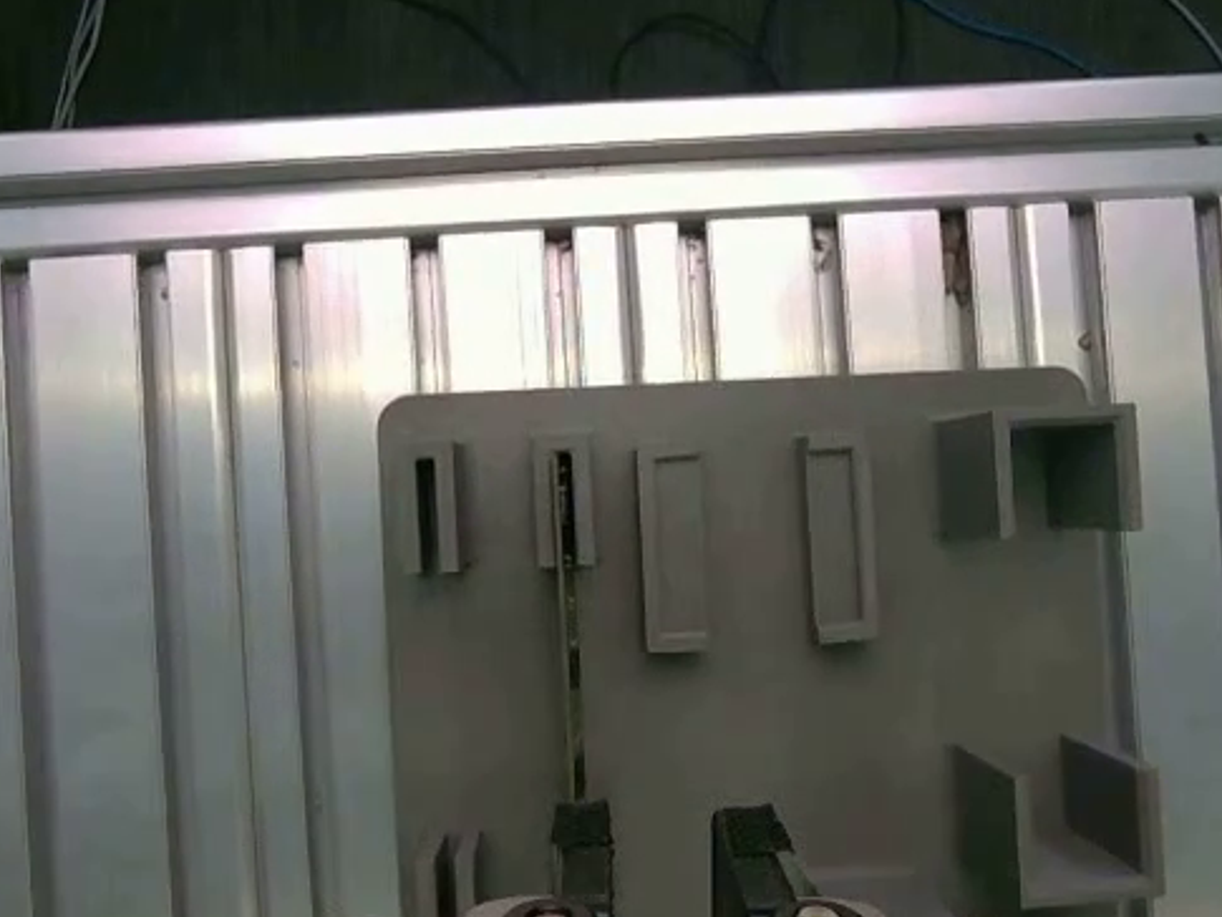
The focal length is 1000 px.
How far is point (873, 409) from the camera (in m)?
0.29
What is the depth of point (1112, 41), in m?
1.16
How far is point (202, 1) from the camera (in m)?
1.12
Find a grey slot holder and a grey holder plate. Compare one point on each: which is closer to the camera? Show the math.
Grey slot holder: at (1004, 462), depth: about 25.2 cm
Grey holder plate: at (815, 653), depth: about 28.6 cm
Comparison: 25.2 < 28.6
Closer to the camera: grey slot holder
